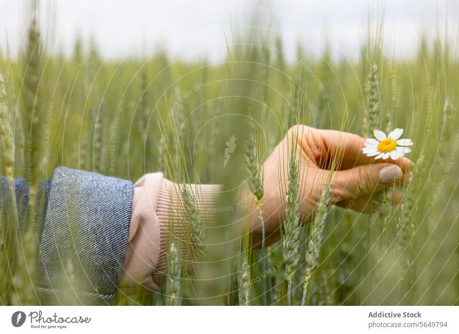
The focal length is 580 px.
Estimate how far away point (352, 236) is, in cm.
60.5
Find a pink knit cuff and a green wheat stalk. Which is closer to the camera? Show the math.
Pink knit cuff: at (156, 228), depth ≈ 56.0 cm
Green wheat stalk: at (256, 192), depth ≈ 49.8 cm
Comparison: 49.8 < 56.0
Answer: green wheat stalk
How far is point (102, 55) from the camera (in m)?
0.56
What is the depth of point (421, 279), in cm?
51.8
